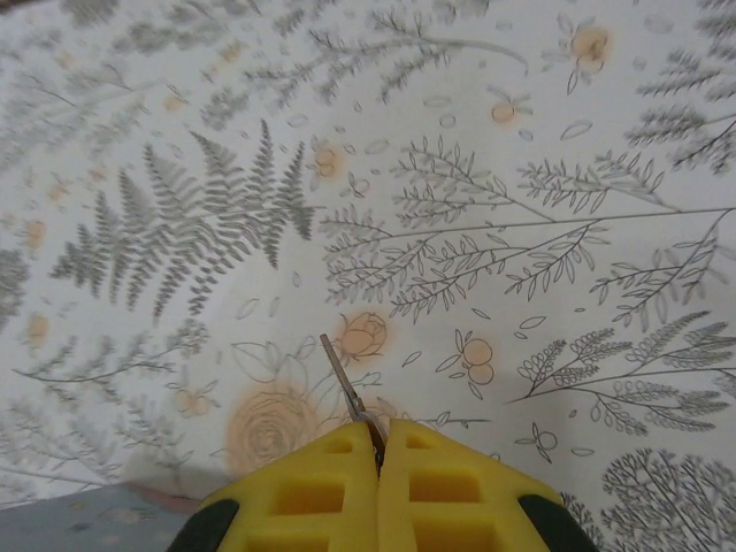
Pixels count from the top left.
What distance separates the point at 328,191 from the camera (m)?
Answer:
Approx. 0.201 metres
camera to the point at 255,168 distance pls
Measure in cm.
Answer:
Approx. 21.7 centimetres
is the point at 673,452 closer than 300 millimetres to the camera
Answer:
Yes
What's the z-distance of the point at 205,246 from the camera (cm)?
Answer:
Approx. 21.5 centimetres
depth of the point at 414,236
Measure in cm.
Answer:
Approx. 18.2 centimetres
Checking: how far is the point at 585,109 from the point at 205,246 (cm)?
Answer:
Approx. 17.6 centimetres
